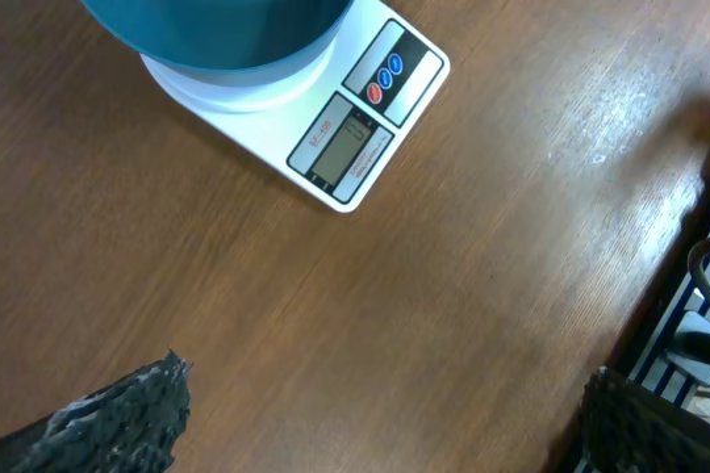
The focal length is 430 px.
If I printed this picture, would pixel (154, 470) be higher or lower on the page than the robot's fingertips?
In the picture, pixel (154, 470) appears lower than the robot's fingertips.
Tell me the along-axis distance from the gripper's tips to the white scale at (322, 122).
Around 0.253 m forward.
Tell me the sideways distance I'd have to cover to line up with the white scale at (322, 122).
0.052 m left or so.
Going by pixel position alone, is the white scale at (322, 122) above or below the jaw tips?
In the image, the white scale at (322, 122) is above the jaw tips.
